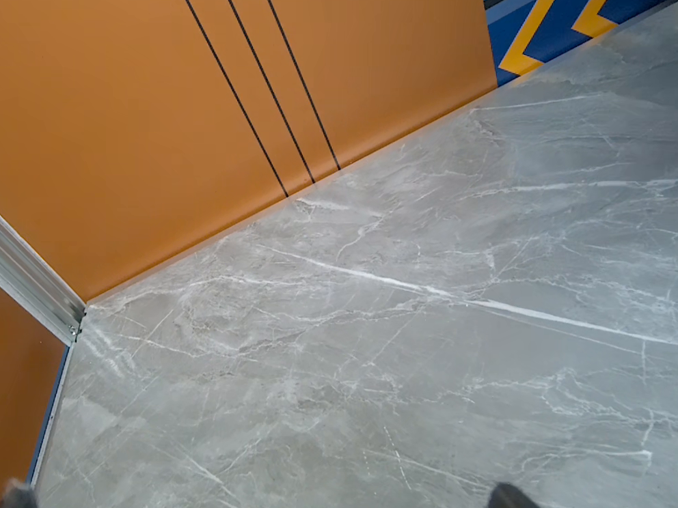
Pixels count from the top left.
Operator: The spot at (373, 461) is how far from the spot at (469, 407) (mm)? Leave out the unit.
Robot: 69
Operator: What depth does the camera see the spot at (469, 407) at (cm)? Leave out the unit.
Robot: 30.8
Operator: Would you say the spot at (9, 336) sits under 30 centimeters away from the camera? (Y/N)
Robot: N
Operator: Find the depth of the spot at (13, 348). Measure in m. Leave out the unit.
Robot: 0.494
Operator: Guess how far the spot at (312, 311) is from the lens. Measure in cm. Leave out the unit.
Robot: 41.1
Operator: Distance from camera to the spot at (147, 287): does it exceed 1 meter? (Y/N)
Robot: N
